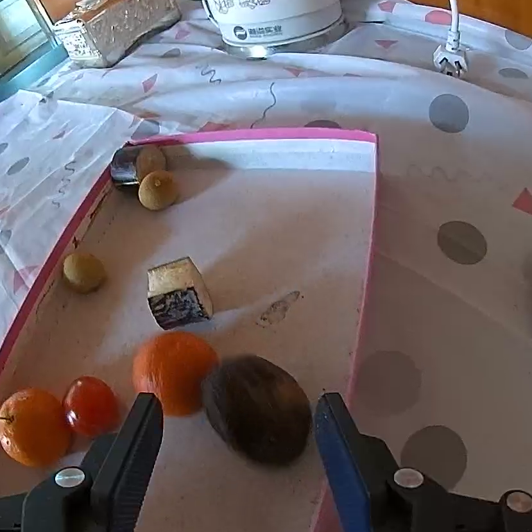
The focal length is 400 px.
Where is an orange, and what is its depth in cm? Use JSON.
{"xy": [174, 372], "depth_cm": 16.0}
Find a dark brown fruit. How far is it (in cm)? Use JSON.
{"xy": [257, 409], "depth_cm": 14.5}
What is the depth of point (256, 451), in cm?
14.6
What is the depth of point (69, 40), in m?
0.477
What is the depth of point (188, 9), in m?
0.523
